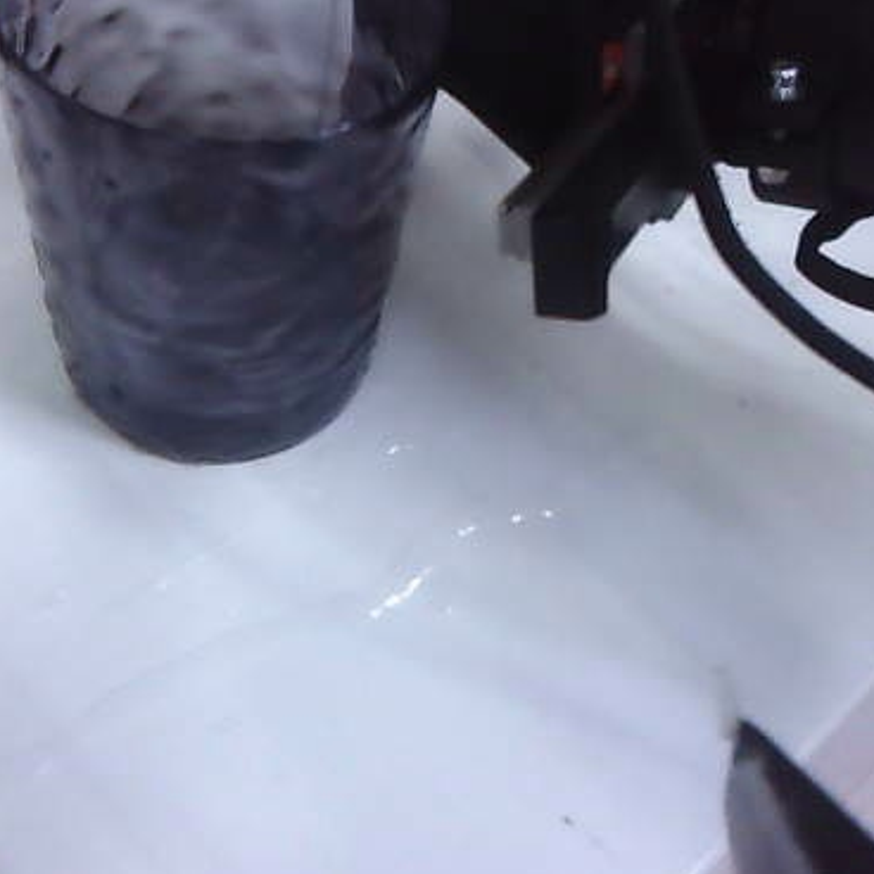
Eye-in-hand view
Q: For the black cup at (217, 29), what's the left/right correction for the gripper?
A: 32mm to the left.
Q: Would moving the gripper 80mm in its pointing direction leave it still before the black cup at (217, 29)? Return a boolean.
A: True
